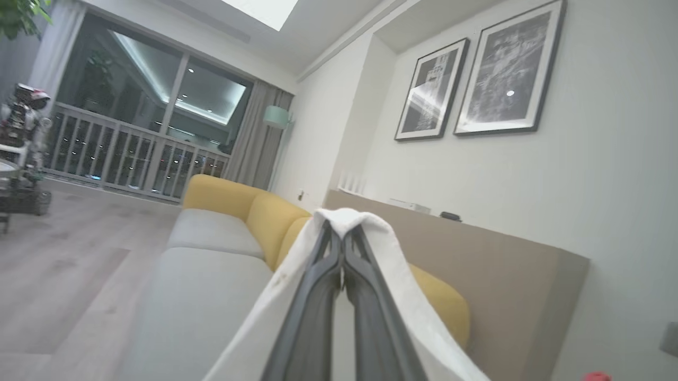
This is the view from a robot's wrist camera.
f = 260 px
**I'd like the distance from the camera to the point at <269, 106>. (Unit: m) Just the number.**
3.29

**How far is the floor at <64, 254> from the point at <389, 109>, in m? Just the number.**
2.40

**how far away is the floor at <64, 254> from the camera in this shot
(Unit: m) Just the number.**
1.50

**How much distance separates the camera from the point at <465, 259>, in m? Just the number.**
0.91

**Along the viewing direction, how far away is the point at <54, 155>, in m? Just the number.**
2.67

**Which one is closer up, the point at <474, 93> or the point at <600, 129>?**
point at <600, 129>

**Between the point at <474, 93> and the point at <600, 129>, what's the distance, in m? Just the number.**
0.60

